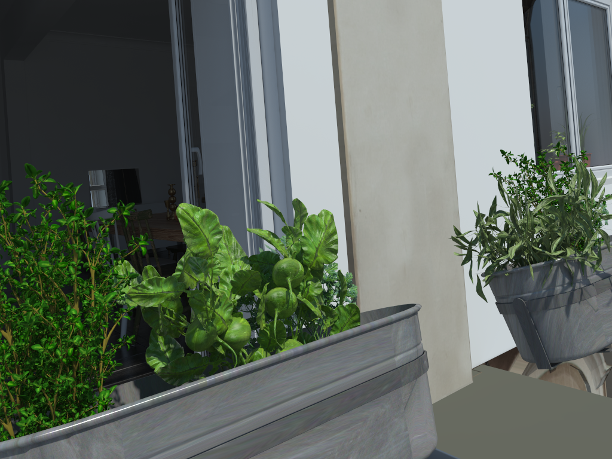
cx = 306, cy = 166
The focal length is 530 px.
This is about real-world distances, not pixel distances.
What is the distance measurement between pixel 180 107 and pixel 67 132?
17.7ft

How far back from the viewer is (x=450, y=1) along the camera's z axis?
8.15 feet

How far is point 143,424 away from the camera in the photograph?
39 centimetres

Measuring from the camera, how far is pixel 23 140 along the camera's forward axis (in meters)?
6.53

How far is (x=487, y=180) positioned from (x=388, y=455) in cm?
223

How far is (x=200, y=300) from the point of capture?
486mm

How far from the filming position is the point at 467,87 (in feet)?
8.29

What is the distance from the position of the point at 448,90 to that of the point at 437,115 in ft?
0.47

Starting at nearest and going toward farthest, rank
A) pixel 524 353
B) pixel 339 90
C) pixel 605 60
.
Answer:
pixel 524 353, pixel 339 90, pixel 605 60

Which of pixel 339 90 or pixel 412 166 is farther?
pixel 412 166

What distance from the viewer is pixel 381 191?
198 centimetres

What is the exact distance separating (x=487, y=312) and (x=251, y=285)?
2.27 m

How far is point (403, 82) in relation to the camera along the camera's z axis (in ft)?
6.89

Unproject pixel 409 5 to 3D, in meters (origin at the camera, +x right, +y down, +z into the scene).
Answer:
(0.42, -0.66, 2.15)

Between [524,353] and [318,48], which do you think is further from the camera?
[318,48]

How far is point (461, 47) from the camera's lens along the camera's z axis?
2.52 meters

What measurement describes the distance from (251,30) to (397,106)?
0.63 meters

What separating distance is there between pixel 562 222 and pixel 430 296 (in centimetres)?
136

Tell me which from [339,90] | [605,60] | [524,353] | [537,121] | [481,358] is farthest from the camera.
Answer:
[605,60]

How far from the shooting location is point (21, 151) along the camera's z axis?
651cm

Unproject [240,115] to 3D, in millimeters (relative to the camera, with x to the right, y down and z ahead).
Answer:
(-243, -192, 1958)

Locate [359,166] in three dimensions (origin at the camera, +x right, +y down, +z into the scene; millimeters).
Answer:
(195, -1, 1917)

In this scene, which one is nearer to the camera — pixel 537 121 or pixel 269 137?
pixel 269 137
